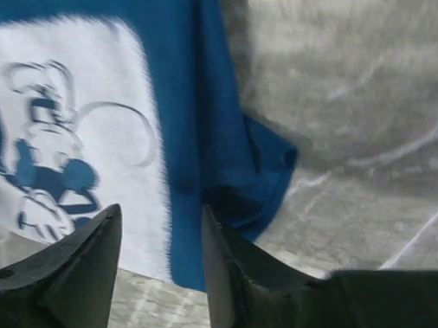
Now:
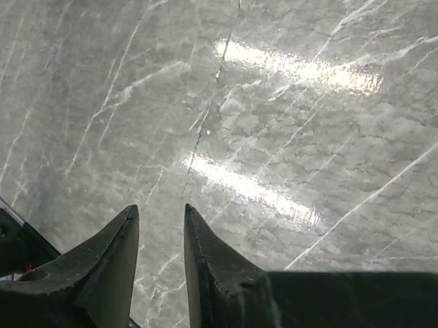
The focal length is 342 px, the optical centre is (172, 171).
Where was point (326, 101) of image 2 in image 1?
hidden
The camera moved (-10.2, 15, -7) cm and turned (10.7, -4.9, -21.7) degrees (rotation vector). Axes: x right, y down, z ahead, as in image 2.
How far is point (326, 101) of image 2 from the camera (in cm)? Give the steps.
In image 1: hidden, so can't triangulate
Depth by eye ≈ 26.5 cm
